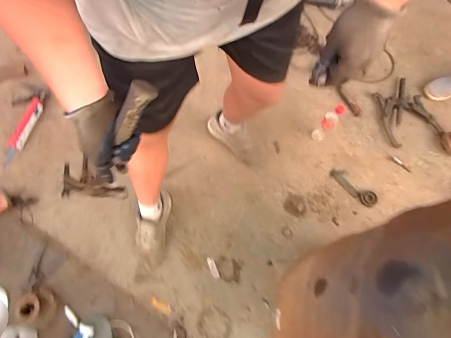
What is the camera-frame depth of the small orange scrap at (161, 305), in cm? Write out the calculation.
Opposite edges: (151, 300), (171, 312)
Real size parallel to the image plane ≈ 8.3 cm
Size in the image = √((171 - 151)² + (312 - 300)²) = 23 px
Focal length ≈ 300 px
Depth = focal length × real size / size in the image = 300 × 8.3 / 23 = 108.3 cm
